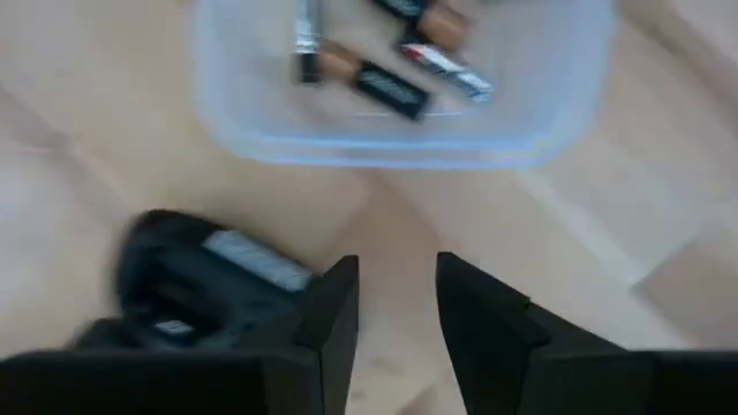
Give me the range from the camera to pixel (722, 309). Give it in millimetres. It's 155mm away.
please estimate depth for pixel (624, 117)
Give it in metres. It's roughly 0.15m from the lens.
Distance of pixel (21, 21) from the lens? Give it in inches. About 7in from the camera.
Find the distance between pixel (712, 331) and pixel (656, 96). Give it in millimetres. Around 103mm, point to point.
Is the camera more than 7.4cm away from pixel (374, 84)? yes
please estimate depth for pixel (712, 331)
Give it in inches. About 6in.
